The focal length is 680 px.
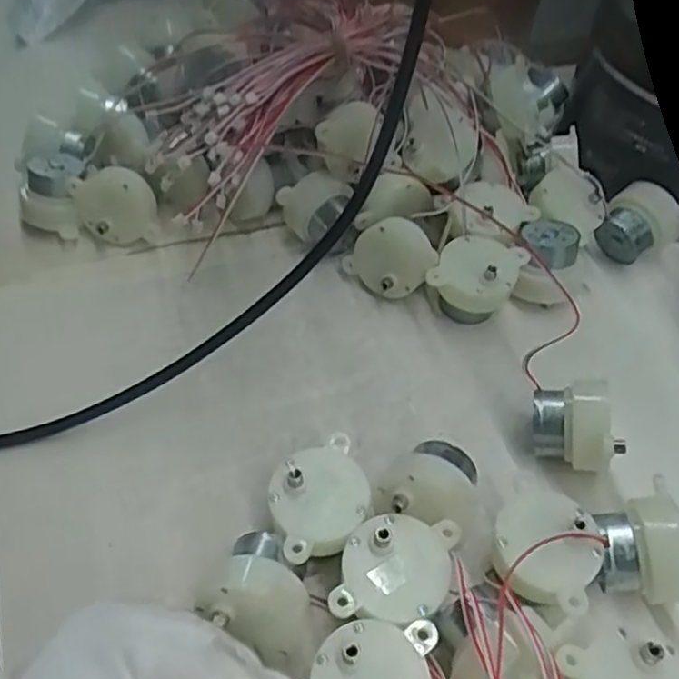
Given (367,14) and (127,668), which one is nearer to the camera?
(127,668)

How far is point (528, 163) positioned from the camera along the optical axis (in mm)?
324

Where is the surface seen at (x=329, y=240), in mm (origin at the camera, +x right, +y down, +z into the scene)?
(-4, -35, 241)

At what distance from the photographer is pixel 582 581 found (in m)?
0.202

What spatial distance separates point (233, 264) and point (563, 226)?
0.478 feet

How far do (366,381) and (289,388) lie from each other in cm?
3.1

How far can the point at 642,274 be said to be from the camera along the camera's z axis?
0.313 meters

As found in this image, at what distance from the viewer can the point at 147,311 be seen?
0.318m

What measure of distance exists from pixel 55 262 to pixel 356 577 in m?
0.200

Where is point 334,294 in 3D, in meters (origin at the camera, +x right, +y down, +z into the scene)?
(-0.002, -0.020, 0.300)

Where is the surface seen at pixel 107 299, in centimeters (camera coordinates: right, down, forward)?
(-10.5, -1.8, 30.7)

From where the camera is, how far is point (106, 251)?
307 millimetres

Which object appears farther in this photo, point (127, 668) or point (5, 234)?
point (5, 234)

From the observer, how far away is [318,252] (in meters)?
0.243

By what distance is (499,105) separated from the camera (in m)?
0.304

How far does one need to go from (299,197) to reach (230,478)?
0.413ft

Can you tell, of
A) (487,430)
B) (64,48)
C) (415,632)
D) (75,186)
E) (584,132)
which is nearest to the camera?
(415,632)

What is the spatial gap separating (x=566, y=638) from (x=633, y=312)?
0.158 m

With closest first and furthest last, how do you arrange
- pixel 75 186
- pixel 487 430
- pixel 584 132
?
pixel 487 430, pixel 75 186, pixel 584 132

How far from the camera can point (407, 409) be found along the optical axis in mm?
267

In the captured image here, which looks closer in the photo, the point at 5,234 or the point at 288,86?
the point at 288,86

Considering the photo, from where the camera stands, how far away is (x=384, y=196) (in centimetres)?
29.5

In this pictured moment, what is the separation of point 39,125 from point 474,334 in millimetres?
215
